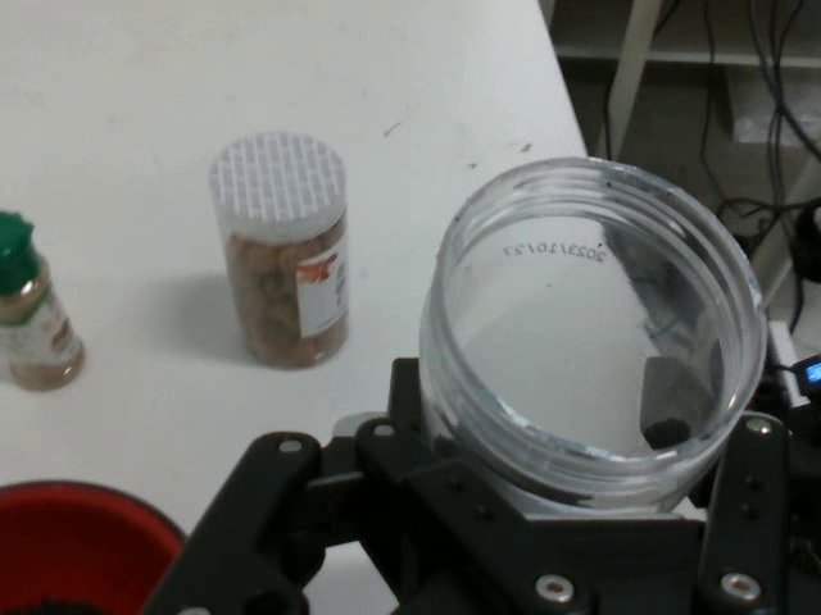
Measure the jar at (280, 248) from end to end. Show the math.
True size: about 12.8 cm
Opposite edges: (275, 133), (287, 366)
Size in the image = sqrt((287 - 275)^2 + (366 - 133)^2) = 233 px
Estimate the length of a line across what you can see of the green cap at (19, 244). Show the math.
True size: about 3.4 cm
Opposite edges: (19, 215), (19, 288)
Size in the image = 288 - 215 = 73 px
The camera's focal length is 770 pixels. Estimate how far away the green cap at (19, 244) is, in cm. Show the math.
Depth = focal length * true size / size in the image = 770 * 3.4 / 73 = 35.9 cm
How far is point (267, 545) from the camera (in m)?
0.117
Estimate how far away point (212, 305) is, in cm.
46.3
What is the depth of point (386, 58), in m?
0.639
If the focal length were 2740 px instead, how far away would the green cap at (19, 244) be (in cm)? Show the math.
Depth = focal length * true size / size in the image = 2740 * 3.4 / 73 = 127.6 cm
